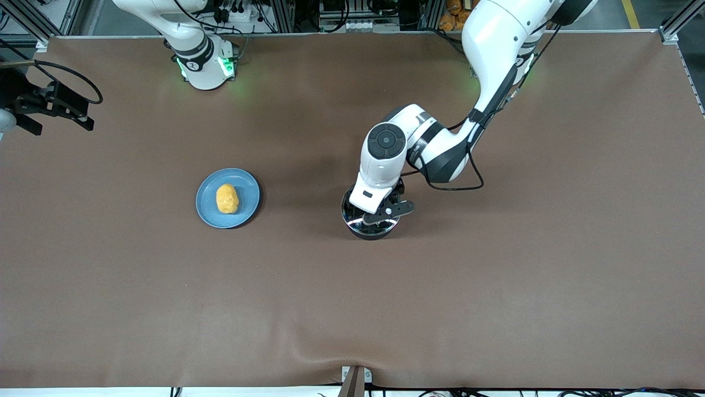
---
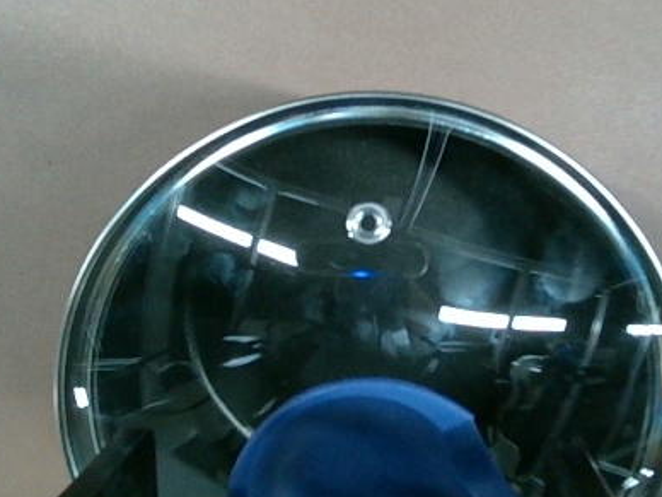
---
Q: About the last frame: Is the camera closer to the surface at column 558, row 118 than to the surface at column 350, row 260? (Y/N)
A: N.
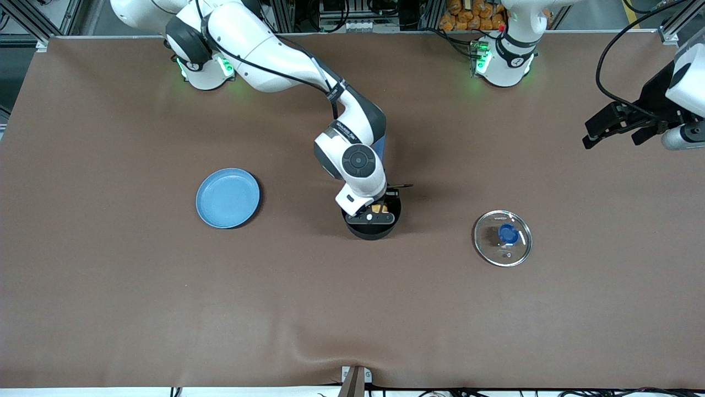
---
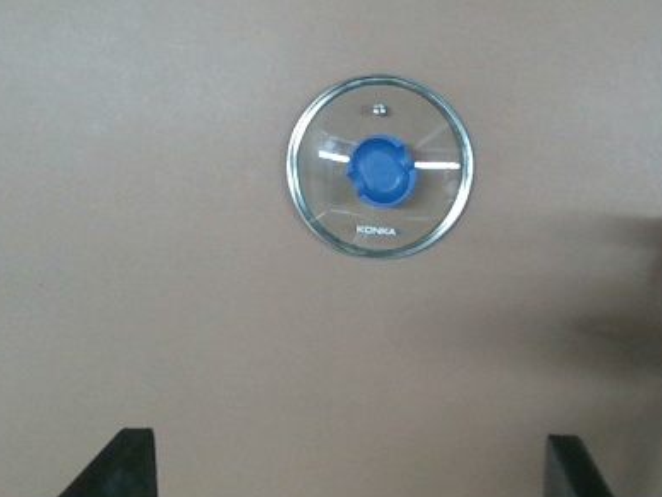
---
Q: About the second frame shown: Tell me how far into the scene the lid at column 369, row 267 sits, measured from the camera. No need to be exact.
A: Depth: 20 cm.
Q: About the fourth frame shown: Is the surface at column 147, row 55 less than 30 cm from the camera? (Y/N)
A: N.
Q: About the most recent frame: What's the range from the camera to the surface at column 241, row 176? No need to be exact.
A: Its depth is about 63 cm.
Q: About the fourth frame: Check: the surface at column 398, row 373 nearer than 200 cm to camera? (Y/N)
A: Y.
